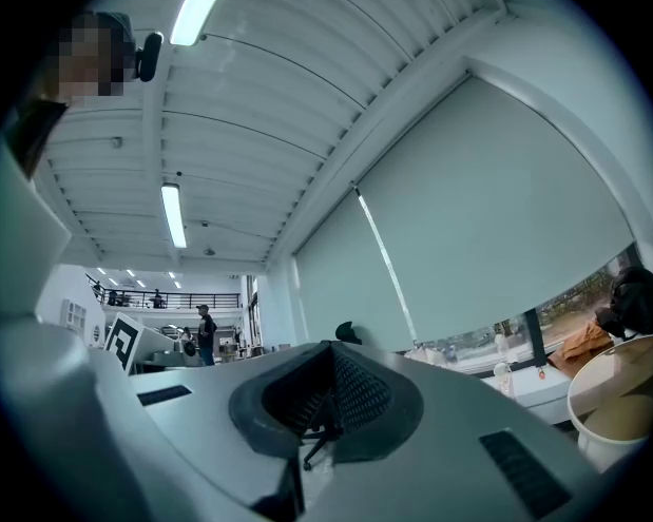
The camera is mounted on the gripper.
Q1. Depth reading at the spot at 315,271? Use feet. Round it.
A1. 8 feet

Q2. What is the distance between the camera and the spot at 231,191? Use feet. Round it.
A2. 6 feet

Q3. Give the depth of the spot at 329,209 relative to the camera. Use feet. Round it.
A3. 7 feet

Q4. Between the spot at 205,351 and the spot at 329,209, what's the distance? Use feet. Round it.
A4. 12 feet

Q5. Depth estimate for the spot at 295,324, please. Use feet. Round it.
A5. 8 feet

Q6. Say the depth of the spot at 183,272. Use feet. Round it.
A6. 9 feet

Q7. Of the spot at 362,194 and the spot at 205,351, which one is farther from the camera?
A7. the spot at 205,351

